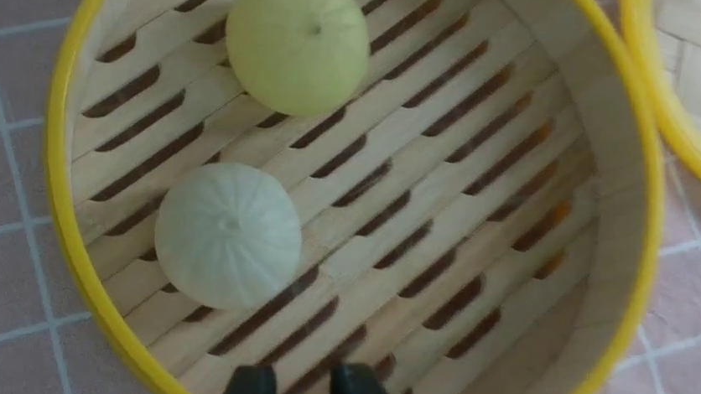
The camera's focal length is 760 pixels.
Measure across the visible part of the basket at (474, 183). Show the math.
Physical size ~ 21.4 cm
Opposite edges: (49, 195), (661, 195)
Size in the image = 661 - 49 = 612 px
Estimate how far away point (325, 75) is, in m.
0.28
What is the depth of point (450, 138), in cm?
30.9
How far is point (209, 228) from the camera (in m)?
0.25
